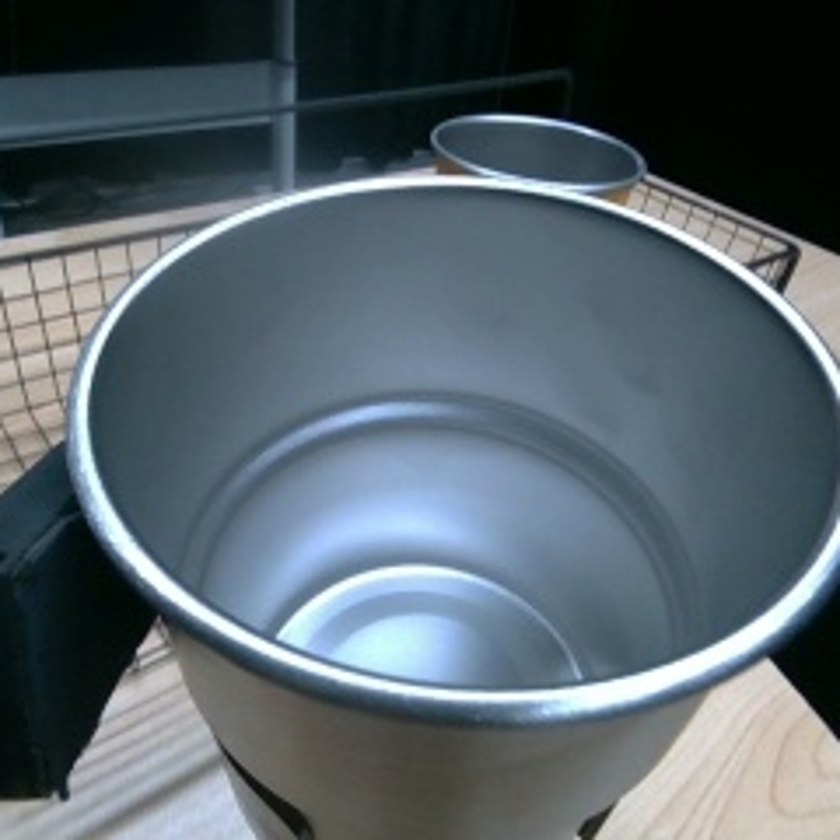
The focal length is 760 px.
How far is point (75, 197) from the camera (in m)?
2.060
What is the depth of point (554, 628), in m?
0.117
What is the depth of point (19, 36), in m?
1.756
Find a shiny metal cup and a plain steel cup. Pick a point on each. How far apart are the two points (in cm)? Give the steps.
Shiny metal cup: pixel (470, 456), depth ~ 11.8 cm
Plain steel cup: pixel (509, 148), depth ~ 33.8 cm
Gap in the image plane ~ 13.6 cm
Depth gap = 33.8 - 11.8 = 22.0 cm
Total distance = sqrt(gap in the image plane**2 + depth gap**2) = sqrt(13.6**2 + 22.0**2) = 25.9 cm
